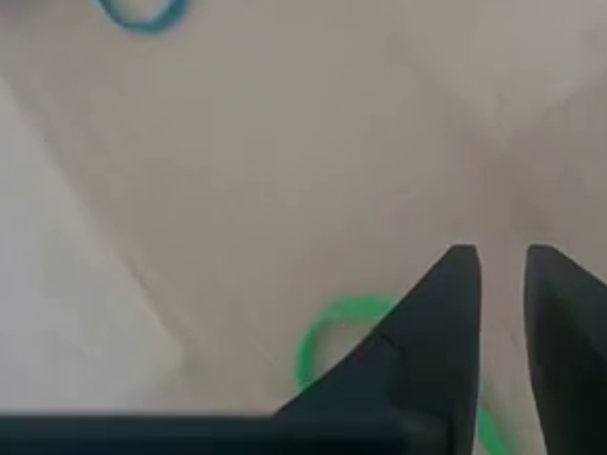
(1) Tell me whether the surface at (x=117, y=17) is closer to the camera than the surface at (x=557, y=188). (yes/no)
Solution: no
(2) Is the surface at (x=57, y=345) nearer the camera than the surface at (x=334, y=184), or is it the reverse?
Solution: The surface at (x=334, y=184) sits closer.
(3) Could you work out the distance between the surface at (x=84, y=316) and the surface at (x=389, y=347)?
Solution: About 0.139m apart.
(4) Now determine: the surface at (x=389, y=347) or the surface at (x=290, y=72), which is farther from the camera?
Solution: The surface at (x=290, y=72), it's more distant.
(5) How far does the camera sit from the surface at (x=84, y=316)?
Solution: I'd say 0.193m.
